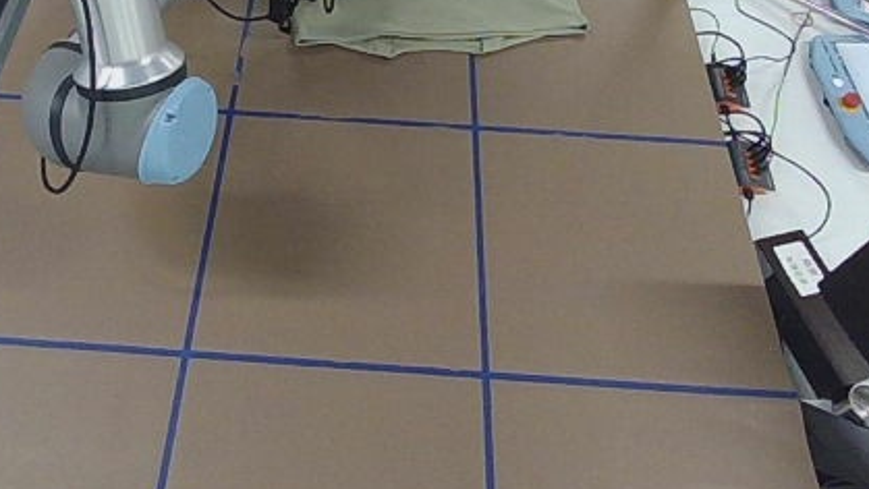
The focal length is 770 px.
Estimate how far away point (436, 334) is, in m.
1.036
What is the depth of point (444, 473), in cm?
93.7
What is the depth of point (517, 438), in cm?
95.7
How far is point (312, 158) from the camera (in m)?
1.200
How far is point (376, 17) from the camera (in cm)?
136.9
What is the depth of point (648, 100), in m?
1.270
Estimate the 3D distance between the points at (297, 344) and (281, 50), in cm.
53.2
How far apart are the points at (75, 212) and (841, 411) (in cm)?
111.7
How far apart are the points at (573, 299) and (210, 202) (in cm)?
54.3
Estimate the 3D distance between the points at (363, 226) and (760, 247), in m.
0.597
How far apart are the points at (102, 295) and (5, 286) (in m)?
0.140
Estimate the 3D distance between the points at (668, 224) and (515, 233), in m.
0.229
